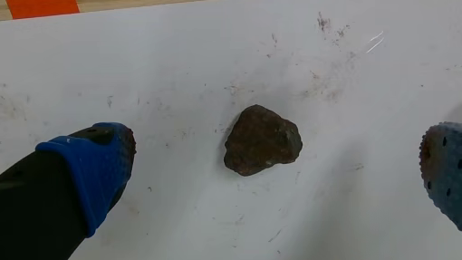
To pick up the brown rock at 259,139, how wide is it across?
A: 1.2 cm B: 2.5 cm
B

